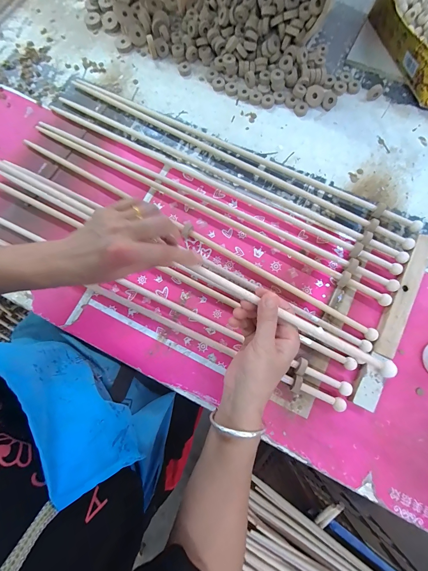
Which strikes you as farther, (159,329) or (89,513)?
(159,329)

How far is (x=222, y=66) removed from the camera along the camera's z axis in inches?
19.06

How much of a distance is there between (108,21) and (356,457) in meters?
0.928

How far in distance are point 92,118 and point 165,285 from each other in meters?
0.375

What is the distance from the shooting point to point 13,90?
1.681 ft

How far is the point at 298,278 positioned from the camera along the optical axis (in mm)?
412

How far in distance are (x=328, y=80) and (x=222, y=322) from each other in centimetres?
50.7

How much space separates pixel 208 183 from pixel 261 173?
100 mm

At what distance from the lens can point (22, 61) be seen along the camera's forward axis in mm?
523

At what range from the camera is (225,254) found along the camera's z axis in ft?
1.392

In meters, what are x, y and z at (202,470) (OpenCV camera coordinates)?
(-0.013, 0.212, 0.282)

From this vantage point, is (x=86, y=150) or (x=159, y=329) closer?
(x=159, y=329)

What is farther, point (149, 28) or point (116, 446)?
point (149, 28)

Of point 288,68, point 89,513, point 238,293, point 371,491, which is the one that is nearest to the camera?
point 89,513

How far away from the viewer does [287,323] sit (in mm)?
294

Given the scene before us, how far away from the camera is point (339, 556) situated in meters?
0.500

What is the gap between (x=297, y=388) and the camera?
1.165ft

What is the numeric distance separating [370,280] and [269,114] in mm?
365

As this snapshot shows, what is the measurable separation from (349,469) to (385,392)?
12.2 cm

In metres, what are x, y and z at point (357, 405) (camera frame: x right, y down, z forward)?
(0.212, 0.177, 0.364)

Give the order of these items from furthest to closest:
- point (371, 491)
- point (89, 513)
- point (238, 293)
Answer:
point (371, 491) → point (238, 293) → point (89, 513)

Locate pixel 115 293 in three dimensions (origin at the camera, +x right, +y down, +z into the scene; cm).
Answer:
(-16.5, 1.3, 41.3)

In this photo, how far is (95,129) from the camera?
0.486m
